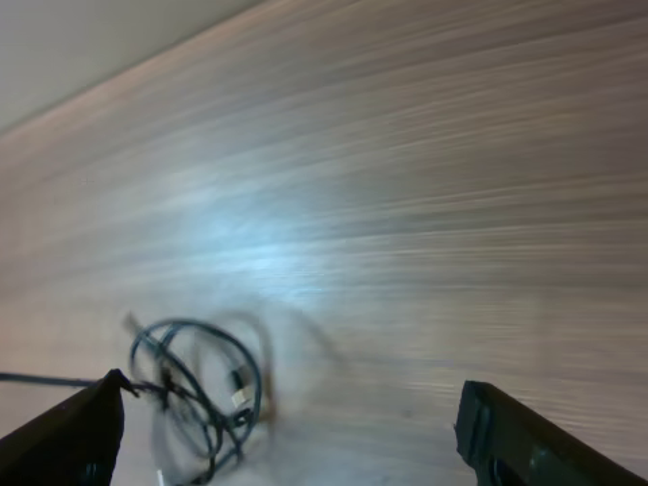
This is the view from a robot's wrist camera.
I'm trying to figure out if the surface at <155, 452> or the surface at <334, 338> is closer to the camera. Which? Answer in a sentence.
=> I'd say the surface at <334, 338>.
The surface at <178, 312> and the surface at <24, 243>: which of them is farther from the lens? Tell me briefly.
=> The surface at <24, 243>, I'd say.
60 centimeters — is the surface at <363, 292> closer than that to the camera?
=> yes
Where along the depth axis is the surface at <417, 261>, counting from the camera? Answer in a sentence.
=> Its depth is about 33.4 centimeters.
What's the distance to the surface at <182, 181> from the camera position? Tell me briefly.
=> About 45.4 centimeters.
